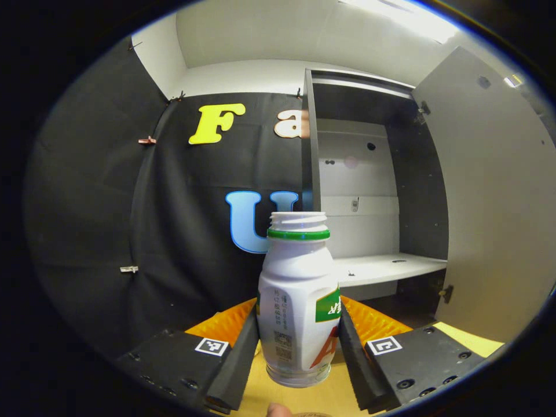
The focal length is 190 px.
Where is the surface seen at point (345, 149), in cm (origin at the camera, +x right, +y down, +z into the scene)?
(26.6, -27.1, 67.3)

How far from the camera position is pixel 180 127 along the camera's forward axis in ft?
2.815

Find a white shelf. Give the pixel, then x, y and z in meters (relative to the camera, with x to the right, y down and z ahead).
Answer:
(385,267), at (0.278, 0.178, 0.402)

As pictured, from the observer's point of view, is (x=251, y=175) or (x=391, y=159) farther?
(x=251, y=175)

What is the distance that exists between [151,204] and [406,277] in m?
1.069

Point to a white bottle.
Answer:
[298,301]

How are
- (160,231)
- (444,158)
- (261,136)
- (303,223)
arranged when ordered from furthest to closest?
(261,136) > (160,231) > (444,158) > (303,223)

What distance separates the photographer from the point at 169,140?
0.844 metres

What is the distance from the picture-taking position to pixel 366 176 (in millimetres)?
652

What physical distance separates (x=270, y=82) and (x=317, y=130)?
69.4cm

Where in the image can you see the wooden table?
[298,399]

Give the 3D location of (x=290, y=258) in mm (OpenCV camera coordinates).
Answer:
(7, 33, 106)

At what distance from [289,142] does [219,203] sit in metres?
0.496

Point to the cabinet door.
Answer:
(501, 202)

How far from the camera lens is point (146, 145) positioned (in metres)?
0.774

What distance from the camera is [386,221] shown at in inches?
24.46

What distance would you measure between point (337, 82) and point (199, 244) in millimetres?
902

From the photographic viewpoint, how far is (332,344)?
0.099m

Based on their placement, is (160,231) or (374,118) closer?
(374,118)

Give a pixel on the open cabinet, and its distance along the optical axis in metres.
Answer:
(356, 191), 0.646 metres

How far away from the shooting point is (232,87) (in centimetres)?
94.7

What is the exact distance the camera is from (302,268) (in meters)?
0.101
